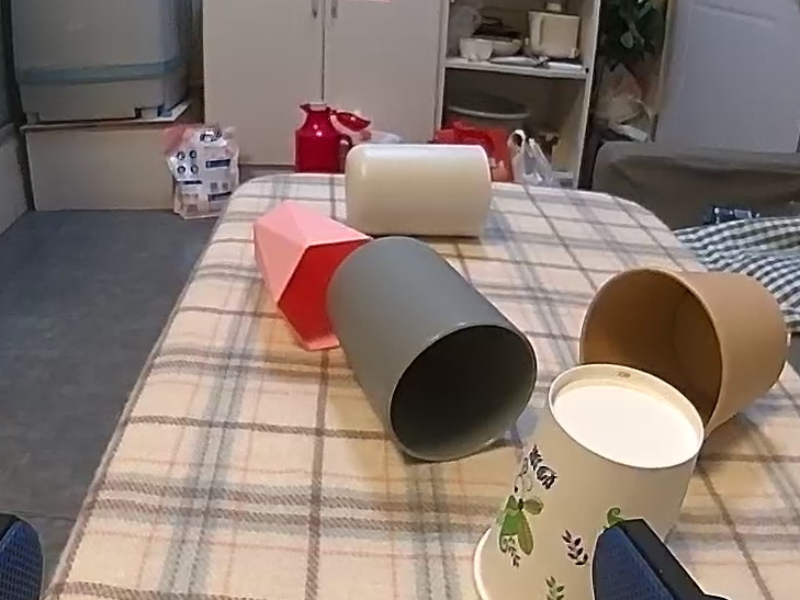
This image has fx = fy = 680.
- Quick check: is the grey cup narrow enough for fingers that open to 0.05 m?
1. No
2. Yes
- 1
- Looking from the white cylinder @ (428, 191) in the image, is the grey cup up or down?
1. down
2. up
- 1
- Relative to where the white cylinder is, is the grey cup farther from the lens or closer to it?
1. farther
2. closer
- 2
